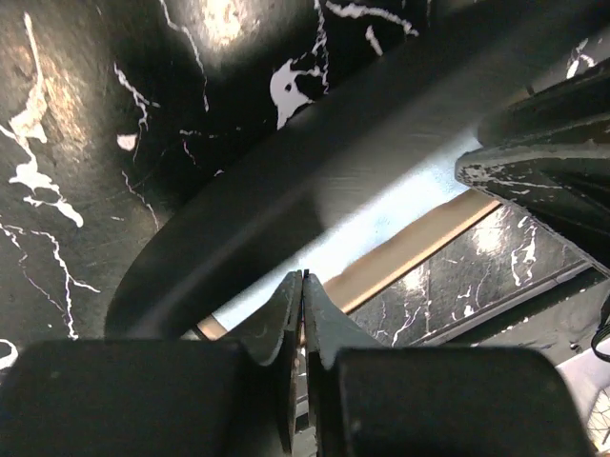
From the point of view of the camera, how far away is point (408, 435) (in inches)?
1.17

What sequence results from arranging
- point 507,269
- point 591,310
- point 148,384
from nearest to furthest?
point 148,384 < point 507,269 < point 591,310

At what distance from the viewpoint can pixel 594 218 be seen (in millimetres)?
112

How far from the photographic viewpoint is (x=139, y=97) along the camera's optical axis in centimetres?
11.4

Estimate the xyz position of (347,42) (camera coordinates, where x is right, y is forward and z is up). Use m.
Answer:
(0.014, 0.127, 0.065)

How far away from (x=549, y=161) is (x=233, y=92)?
0.100 m

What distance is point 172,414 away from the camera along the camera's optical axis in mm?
30

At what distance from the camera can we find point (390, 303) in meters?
0.222

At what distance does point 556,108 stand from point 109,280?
16.8cm

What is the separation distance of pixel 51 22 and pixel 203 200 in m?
0.066

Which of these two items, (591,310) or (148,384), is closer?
(148,384)

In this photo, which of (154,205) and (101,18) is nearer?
(101,18)

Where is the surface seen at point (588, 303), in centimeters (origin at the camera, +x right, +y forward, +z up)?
(24.8, 32.2, -6.3)

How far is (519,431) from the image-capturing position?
1.17 inches

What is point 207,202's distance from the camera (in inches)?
5.32

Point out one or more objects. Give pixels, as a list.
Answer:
- light blue cloth [381,214]

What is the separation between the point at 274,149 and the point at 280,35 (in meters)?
0.037

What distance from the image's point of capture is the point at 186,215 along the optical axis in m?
0.136
